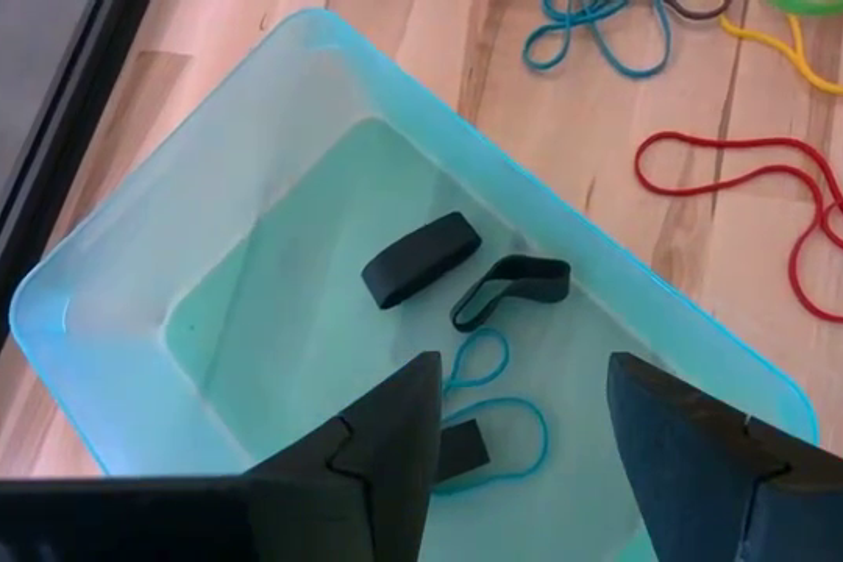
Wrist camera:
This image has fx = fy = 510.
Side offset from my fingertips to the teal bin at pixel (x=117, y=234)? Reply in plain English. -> Roughly 6.7 inches to the left.
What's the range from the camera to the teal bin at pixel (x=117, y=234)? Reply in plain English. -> Depth: 8.7 inches.
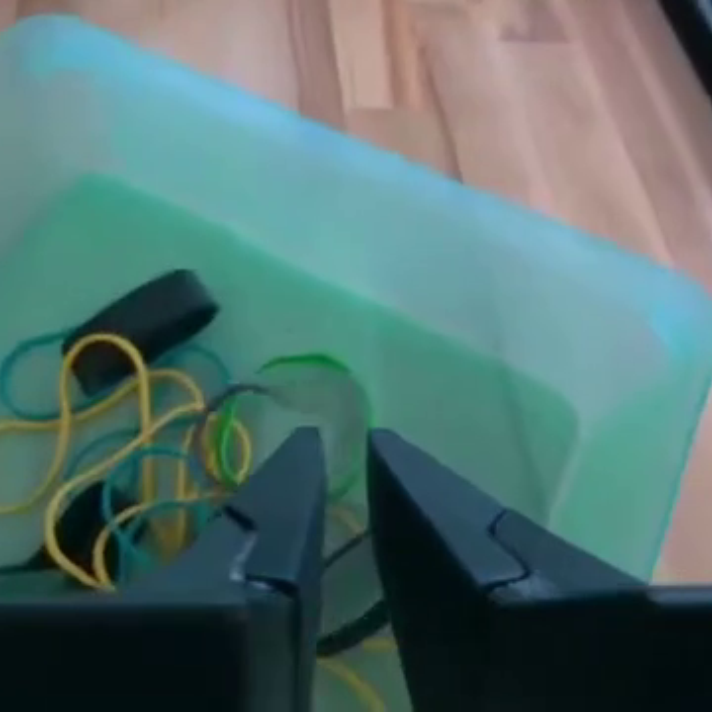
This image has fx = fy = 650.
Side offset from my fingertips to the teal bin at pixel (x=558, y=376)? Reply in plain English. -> Roughly 3.5 inches to the right.
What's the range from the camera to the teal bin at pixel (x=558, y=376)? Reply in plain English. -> Depth: 9.6 inches.
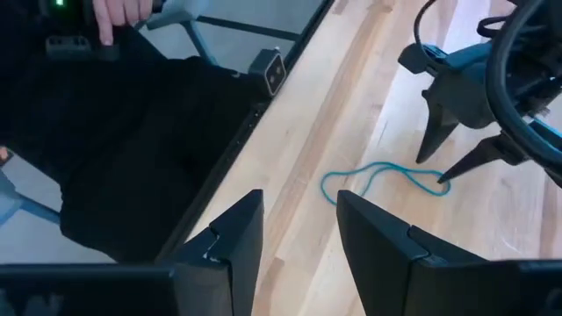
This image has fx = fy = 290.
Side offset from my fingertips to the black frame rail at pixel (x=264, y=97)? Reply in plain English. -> Roughly 1.2 inches to the left.
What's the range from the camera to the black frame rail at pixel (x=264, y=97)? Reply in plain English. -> Depth: 15.1 inches.
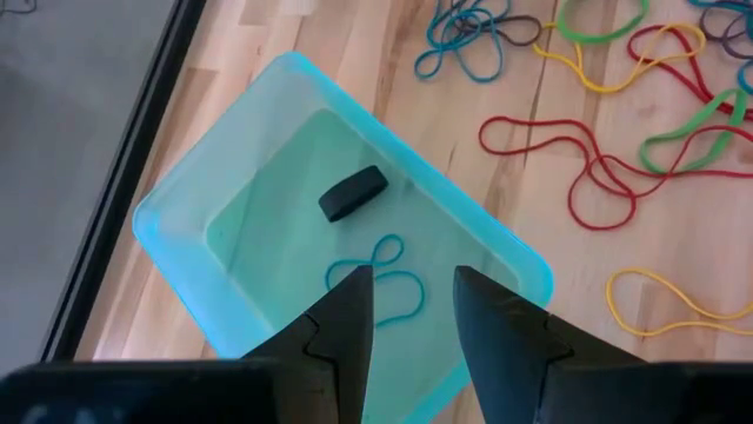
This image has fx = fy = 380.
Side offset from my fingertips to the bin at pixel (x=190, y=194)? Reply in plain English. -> Roughly 6.7 inches to the left.
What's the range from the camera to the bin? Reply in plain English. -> Depth: 12.5 inches.
